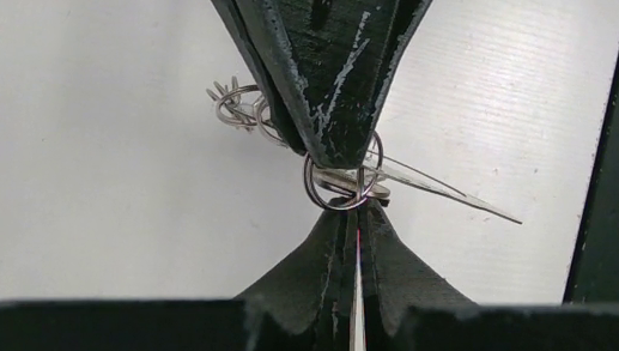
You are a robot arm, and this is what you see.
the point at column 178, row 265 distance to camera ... 14.6 inches.
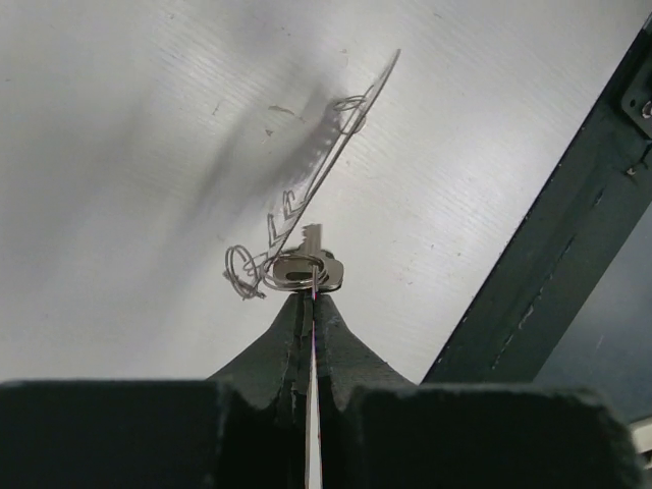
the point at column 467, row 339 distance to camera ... 16.4 inches.
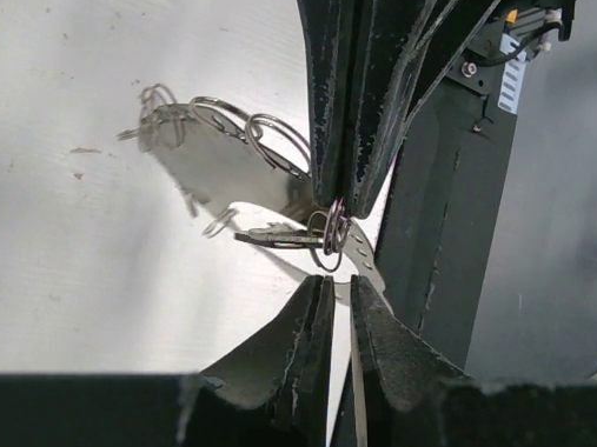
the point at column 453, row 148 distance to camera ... 18.3 inches.
